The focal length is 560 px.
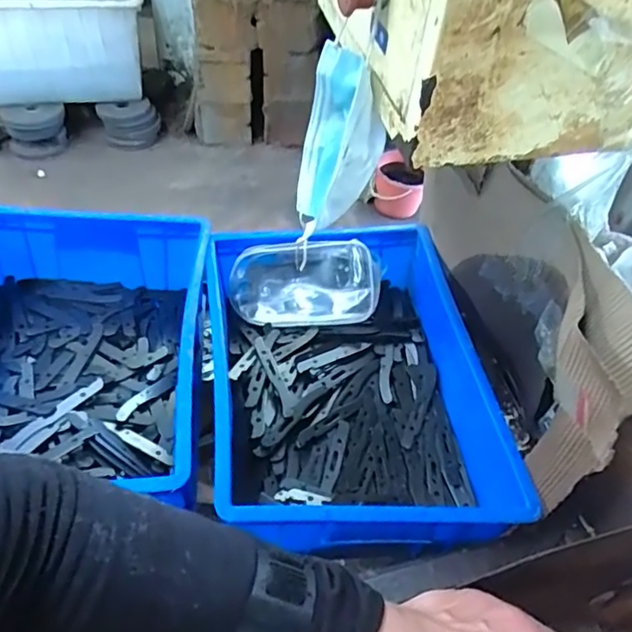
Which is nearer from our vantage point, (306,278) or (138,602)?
(138,602)

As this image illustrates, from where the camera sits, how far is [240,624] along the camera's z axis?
285mm

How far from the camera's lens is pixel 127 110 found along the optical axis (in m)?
2.03

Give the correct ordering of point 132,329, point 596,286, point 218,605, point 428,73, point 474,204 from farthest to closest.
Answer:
point 132,329, point 474,204, point 596,286, point 428,73, point 218,605

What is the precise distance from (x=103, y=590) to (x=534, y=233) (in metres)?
0.46

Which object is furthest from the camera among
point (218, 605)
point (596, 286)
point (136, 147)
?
point (136, 147)

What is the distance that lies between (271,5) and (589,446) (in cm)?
181.5

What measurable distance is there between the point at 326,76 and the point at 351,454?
39.7 cm

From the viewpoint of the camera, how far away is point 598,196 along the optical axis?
1.539 feet

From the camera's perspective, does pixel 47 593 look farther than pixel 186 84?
No

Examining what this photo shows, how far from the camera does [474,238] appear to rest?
64.2 cm

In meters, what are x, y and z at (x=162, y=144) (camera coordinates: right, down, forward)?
(-0.570, -0.638, 2.077)

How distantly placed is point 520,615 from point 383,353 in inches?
16.78

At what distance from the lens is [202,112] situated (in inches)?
79.91

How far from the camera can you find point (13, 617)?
0.25m

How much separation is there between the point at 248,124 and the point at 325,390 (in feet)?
5.37

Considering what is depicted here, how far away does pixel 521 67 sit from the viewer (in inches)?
14.29

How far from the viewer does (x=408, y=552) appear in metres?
0.58

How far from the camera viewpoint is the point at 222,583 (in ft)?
0.93

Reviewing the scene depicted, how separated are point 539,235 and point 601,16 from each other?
22.2cm

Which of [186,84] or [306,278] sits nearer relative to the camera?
[306,278]

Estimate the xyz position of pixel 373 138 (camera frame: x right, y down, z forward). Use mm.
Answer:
(48, -148, 467)

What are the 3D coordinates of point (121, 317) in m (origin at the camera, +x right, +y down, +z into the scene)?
(-0.261, 0.002, 0.751)
